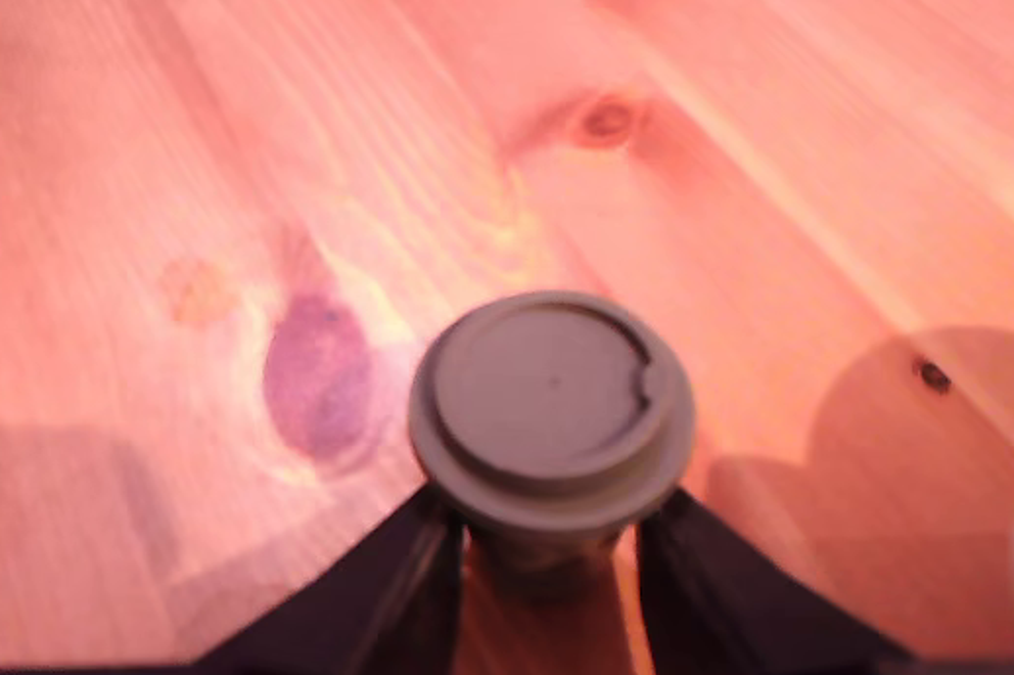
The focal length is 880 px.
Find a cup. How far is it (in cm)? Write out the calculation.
Pixel: (553, 407)
Endpoints: (448, 500), (673, 353)
Size in the image = sqrt((673 - 448)**2 + (500 - 353)**2) = 269 px
Actual size ~ 3.2 cm
Depth = focal length * actual size / size in the image = 880 * 3.2 / 269 = 10.5 cm
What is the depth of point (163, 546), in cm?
13.4
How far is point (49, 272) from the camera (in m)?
0.16
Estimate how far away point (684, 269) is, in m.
0.18
